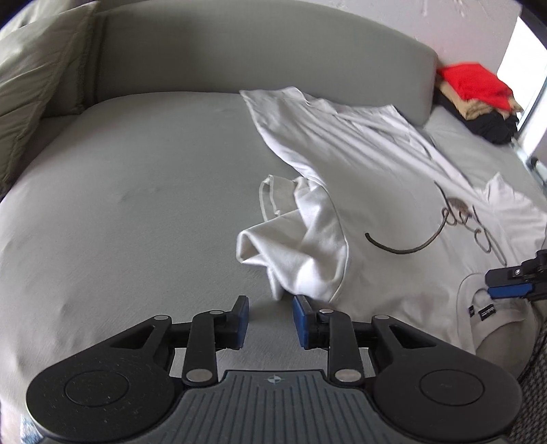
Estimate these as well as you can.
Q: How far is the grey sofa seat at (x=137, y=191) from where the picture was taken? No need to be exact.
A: Approx. 224 mm.
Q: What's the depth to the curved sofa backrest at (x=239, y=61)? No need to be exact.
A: Approx. 433 mm.
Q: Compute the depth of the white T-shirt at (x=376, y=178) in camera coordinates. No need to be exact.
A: Approx. 312 mm.
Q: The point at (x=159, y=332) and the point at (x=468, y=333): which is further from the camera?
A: The point at (x=468, y=333).
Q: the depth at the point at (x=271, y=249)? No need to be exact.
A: Approx. 168 mm.
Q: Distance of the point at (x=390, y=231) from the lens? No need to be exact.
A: Approx. 245 mm.
